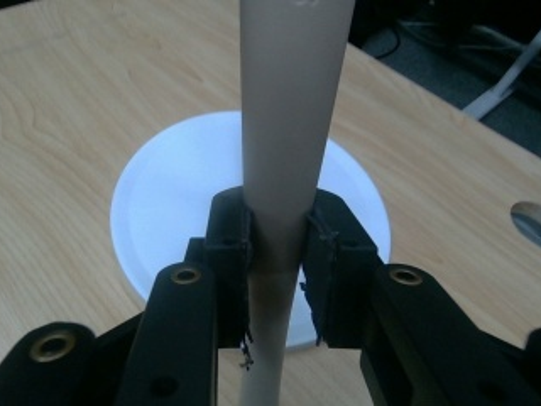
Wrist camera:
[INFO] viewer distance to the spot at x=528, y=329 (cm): 27.4
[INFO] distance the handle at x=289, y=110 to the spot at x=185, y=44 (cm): 39.1
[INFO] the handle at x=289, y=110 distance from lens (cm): 6.9
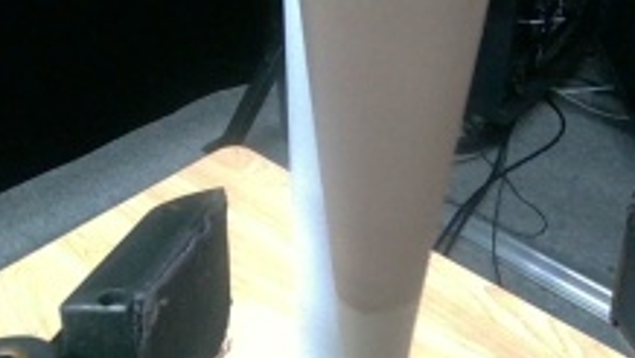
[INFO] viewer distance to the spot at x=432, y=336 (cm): 46.7
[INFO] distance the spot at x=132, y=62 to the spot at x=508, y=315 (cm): 128.4
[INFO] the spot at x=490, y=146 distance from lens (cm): 170.9
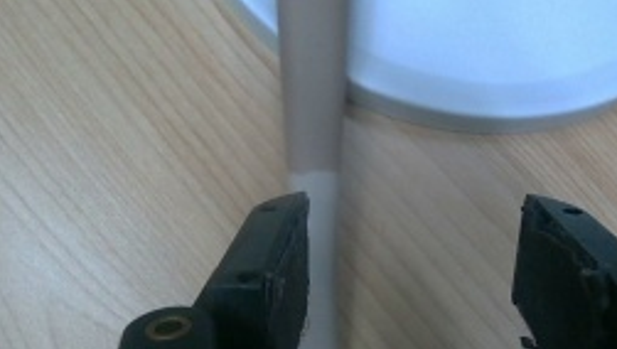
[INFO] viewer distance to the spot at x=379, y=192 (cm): 17.0
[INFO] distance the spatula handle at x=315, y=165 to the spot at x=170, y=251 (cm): 5.1
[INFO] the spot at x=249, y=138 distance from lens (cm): 17.6
